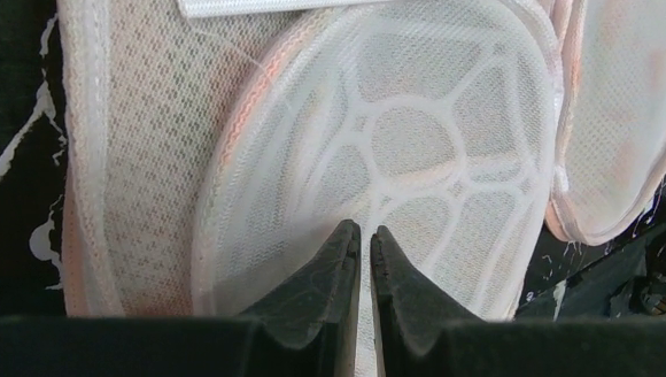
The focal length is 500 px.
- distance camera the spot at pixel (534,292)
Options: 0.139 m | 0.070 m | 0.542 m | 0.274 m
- 0.274 m
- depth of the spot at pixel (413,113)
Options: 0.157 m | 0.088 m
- 0.157 m
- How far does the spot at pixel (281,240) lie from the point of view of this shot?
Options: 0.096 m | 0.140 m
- 0.140 m
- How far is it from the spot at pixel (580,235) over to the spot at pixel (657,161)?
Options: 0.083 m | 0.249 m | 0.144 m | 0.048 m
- 0.083 m
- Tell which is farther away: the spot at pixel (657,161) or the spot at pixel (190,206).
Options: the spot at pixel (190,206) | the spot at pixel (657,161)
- the spot at pixel (657,161)
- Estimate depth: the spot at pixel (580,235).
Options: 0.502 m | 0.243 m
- 0.243 m
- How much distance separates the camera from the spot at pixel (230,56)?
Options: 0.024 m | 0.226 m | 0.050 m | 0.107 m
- 0.107 m
